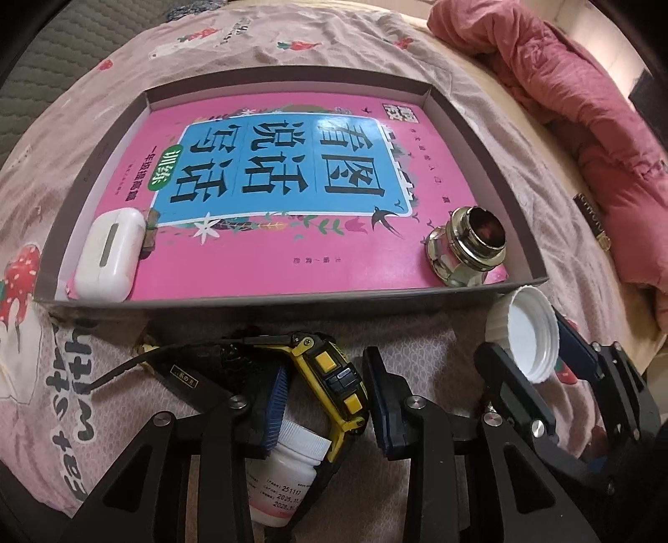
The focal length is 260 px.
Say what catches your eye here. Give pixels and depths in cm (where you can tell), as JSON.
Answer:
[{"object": "white earbud case", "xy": [110, 255], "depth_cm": 9.7}, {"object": "shallow brown box", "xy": [292, 302], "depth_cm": 9.1}, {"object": "white pill bottle", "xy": [284, 480], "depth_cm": 7.5}, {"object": "white plastic cap", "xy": [526, 334], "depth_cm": 10.5}, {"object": "crumpled pink quilt", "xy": [585, 105]}, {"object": "pink book", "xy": [267, 255], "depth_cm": 12.9}]

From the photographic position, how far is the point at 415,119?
0.200m

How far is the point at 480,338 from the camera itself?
0.135 metres

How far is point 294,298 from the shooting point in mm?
91

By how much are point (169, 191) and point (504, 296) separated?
0.686ft

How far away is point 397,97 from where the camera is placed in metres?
0.208

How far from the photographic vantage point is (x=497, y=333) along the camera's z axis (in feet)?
0.327

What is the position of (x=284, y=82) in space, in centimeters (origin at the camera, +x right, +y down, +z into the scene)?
(-4.4, -19.7, 18.8)

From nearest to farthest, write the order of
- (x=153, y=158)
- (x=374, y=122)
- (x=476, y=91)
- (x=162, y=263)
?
(x=162, y=263) → (x=153, y=158) → (x=374, y=122) → (x=476, y=91)

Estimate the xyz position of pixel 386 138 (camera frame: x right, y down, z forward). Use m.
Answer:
(0.046, -0.119, 0.180)

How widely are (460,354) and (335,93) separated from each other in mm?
252

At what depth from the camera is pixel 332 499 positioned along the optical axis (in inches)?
3.62

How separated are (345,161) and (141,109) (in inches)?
8.57

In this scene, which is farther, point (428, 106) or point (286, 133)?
point (428, 106)

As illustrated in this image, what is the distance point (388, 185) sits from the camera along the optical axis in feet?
0.520

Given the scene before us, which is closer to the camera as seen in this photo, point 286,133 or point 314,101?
point 286,133

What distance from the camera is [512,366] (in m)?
0.086

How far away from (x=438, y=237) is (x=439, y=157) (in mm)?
97
